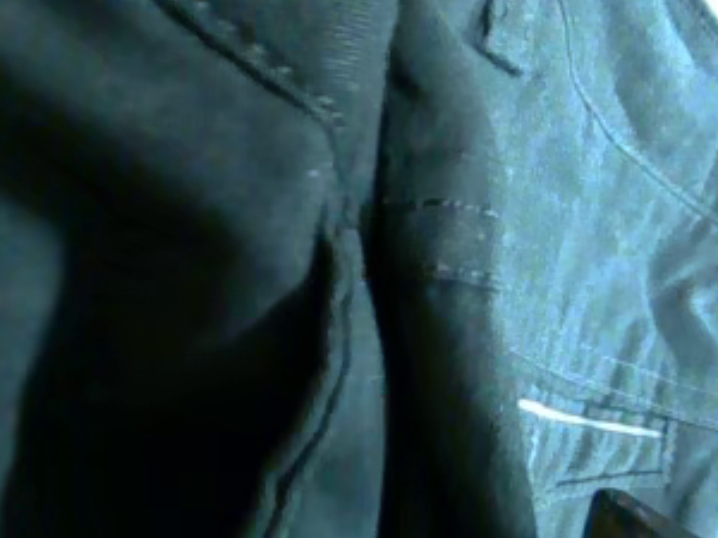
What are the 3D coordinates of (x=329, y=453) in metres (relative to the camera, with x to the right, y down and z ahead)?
(-0.003, 0.019, 0.083)

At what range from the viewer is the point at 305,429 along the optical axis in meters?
0.082

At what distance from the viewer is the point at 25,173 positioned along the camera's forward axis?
0.066m

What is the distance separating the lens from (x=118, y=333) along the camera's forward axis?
75mm

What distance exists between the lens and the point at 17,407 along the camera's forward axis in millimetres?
69

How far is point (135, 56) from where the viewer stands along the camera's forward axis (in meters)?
0.067

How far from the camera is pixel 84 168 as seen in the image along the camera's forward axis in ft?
0.222

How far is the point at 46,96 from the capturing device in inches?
2.52

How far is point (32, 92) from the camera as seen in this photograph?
0.063m

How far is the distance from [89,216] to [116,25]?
1.7 centimetres

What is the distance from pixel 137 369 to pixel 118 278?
10mm

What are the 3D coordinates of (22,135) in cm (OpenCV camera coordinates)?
(-2.9, -1.2, 6.5)

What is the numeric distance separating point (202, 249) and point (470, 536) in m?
0.049

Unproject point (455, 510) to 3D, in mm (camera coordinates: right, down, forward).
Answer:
(11, 29, 96)

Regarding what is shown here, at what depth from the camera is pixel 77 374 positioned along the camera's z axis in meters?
0.074
